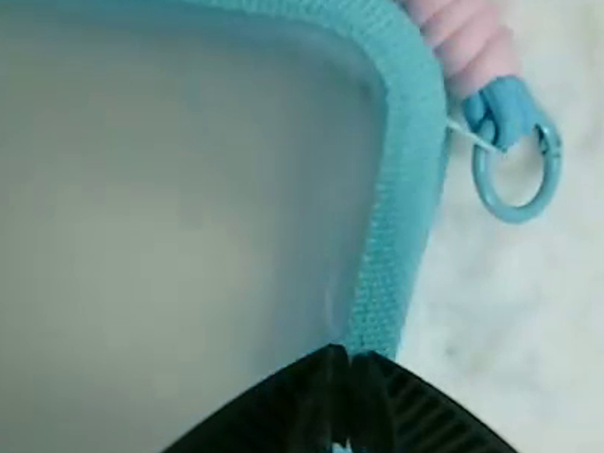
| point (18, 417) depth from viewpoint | 18.6 centimeters. |
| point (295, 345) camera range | 16.7 centimeters. |
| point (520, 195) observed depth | 14.6 centimeters. |
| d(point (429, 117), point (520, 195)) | 2.9 centimeters. |
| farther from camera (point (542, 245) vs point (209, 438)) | Point (542, 245). |
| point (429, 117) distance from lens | 13.4 centimeters. |
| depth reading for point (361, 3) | 13.2 centimeters. |
